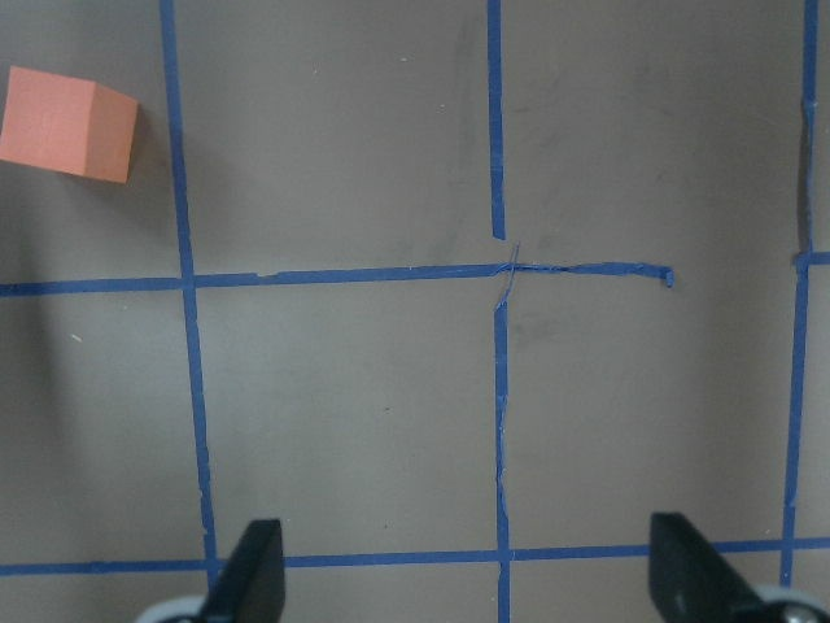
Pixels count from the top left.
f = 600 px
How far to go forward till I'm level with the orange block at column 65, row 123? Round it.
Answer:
25 centimetres
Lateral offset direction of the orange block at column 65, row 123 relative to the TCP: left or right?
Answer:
left
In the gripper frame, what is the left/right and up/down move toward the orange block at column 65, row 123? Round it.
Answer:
left: 25 centimetres; up: 16 centimetres
